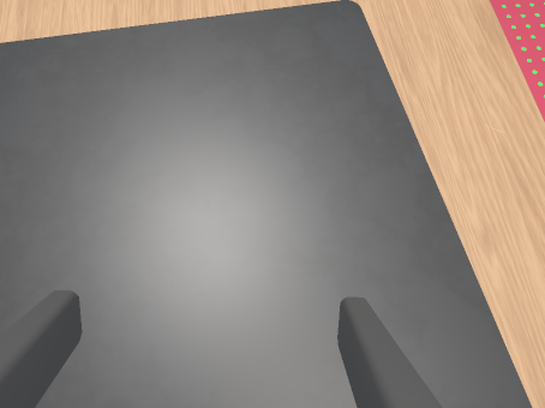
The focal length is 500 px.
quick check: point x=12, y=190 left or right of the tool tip I'd say left.
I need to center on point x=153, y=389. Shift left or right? My answer: left.
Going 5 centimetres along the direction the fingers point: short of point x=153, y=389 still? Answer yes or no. yes
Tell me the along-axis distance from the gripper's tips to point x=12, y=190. 7.3 inches from the fingertips.
